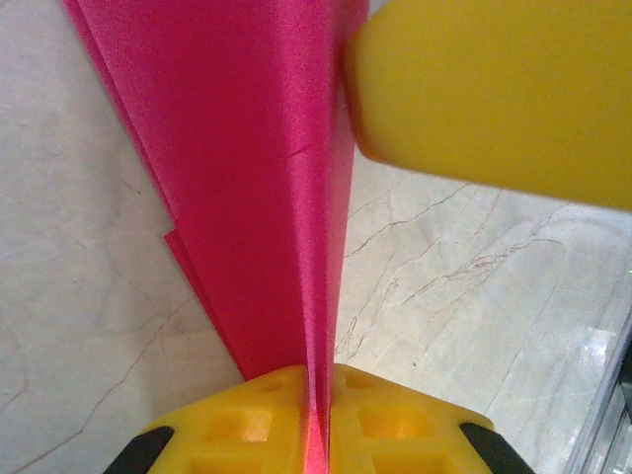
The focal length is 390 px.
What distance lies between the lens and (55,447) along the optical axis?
0.213 feet

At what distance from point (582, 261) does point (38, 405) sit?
0.228m

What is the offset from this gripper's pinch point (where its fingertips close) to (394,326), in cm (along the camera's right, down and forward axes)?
(2.4, -0.9, 2.1)

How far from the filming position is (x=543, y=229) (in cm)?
16.8

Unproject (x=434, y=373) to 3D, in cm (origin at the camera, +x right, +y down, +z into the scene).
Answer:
(4.1, 4.5, 12.7)

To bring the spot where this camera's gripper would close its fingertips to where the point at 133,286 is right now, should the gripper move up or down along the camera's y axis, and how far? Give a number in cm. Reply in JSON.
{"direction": "up", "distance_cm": 2.6}

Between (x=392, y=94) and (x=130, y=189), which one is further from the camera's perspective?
(x=130, y=189)

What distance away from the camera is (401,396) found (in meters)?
0.073

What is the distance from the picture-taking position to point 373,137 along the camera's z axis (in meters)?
0.040

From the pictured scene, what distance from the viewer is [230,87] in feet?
0.227

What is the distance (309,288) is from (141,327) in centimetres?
3.5

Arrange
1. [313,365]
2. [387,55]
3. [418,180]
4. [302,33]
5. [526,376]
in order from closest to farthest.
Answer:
1. [387,55]
2. [302,33]
3. [313,365]
4. [418,180]
5. [526,376]

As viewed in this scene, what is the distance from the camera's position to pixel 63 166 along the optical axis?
0.063 m

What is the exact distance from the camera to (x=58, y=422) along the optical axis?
6.5 cm

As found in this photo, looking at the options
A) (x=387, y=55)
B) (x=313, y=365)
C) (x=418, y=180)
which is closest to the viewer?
(x=387, y=55)

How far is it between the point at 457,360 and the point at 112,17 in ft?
0.446

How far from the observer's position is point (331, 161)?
0.265ft

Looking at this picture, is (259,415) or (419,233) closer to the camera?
(259,415)

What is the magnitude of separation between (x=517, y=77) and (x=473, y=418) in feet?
0.187

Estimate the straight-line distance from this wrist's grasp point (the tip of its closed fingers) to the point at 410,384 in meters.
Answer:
0.042

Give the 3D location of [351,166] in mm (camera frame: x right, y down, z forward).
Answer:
(10, -18, 97)

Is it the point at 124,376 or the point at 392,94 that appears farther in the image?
the point at 124,376

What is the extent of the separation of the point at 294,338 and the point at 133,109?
0.056 m

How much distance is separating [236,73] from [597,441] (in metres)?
0.287

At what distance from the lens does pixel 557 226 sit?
17.6 cm

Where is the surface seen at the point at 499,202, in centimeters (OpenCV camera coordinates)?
(7.1, -1.3, 14.4)

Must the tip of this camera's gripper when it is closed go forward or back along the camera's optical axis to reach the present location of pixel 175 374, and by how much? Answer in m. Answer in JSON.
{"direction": "back", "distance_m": 0.017}
